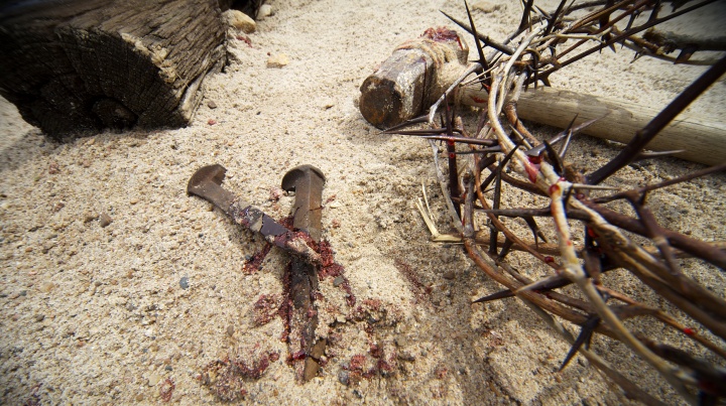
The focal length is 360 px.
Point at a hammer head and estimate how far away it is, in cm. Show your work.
Position in the image: (412, 78)
Opposite edges: (365, 118), (459, 37)
Size in the image = √((459 − 365)² + (118 − 37)²) = 124 px
Actual size ≈ 11.5 cm
Distance from the camera = focal length × actual size / size in the image = 360 × 11.5 / 124 = 33.4 cm
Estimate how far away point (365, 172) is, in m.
0.315
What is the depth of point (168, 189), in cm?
31.5
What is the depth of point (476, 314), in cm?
23.2
